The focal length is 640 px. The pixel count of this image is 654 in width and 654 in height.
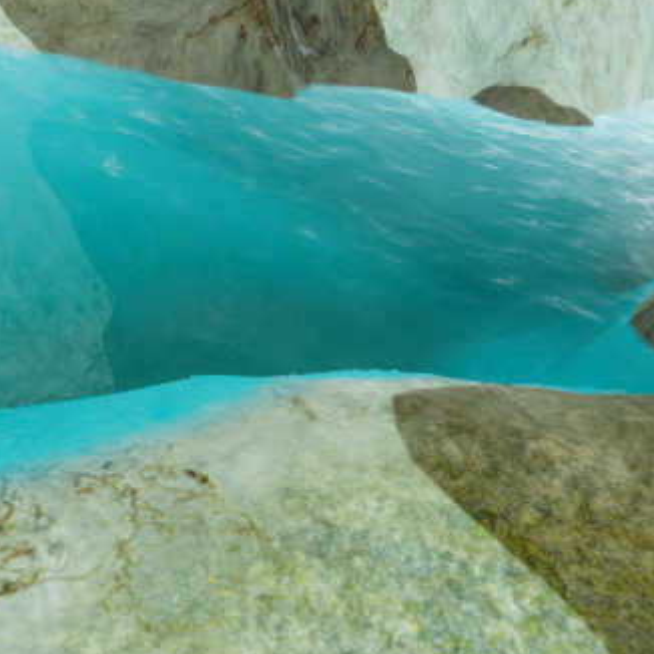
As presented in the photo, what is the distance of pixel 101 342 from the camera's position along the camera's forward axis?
14.5 meters

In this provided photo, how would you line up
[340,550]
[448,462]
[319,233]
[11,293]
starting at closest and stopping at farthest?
[340,550] < [448,462] < [11,293] < [319,233]

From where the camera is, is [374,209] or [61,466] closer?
[61,466]

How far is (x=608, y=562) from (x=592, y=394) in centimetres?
324

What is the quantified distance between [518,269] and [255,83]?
29.4 ft

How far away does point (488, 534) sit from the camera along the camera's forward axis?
572cm

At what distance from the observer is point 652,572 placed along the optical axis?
576 centimetres

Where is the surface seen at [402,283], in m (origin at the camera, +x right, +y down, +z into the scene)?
(2.14, -1.15, 18.45)

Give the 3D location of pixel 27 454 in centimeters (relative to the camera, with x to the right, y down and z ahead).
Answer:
(-281, 121, 596)

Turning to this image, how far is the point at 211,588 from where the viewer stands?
4.71 meters

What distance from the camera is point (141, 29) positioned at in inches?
641

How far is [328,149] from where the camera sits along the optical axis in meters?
18.2

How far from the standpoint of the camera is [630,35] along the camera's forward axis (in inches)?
1015

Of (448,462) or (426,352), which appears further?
(426,352)

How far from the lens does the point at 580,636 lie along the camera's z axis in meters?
5.00

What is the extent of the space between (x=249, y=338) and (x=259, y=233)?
284 centimetres

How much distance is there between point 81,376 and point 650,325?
440 inches

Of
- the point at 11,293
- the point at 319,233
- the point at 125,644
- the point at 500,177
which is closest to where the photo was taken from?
the point at 125,644

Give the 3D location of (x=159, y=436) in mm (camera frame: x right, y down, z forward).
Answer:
(-1659, 1105, 6302)

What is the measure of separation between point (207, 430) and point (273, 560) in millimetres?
1800

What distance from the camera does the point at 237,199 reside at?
17.1 m

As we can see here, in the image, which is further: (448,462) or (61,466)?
(448,462)

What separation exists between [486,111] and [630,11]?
393 inches
